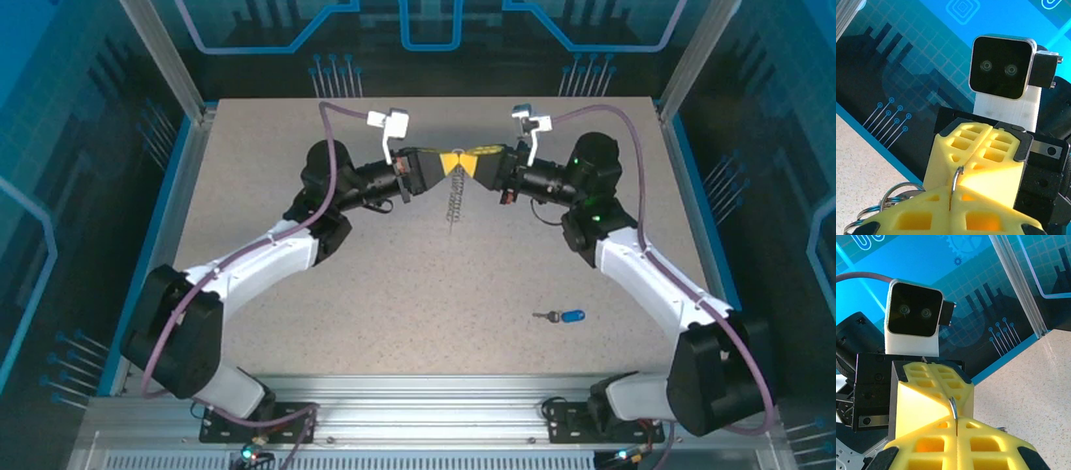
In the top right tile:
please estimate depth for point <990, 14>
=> 0.614 m
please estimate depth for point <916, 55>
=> 0.666 m
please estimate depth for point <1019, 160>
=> 0.115 m
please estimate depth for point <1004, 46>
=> 0.159 m
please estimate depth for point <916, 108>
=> 0.697 m
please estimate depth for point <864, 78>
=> 0.703 m
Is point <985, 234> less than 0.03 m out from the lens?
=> nope
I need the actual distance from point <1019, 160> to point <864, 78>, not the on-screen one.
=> 0.684 m
